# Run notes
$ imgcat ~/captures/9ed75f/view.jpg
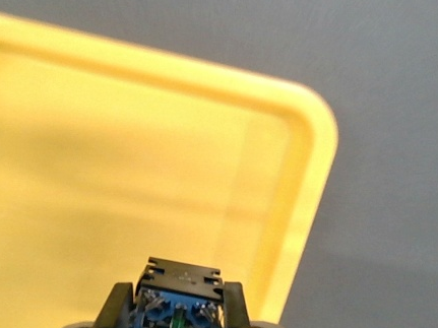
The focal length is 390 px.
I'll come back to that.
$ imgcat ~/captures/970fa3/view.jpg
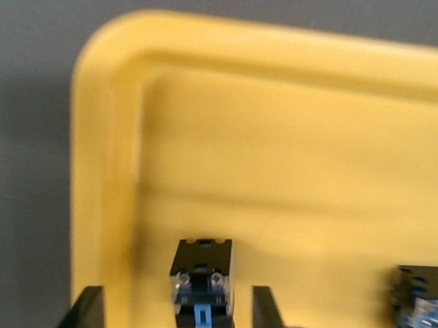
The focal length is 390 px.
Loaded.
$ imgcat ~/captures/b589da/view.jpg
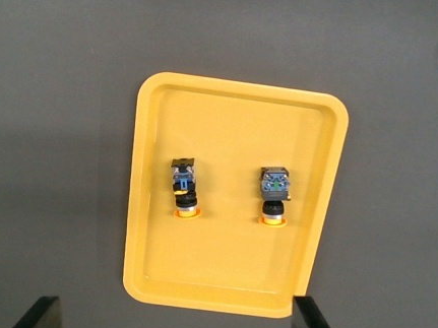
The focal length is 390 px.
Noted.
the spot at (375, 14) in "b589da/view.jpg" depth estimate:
49.3 cm
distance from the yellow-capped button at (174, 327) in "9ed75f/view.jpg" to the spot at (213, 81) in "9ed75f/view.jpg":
14.9 cm
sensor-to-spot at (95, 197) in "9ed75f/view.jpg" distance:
28.2 cm
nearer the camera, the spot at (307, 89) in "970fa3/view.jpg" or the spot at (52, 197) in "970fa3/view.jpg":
the spot at (307, 89) in "970fa3/view.jpg"
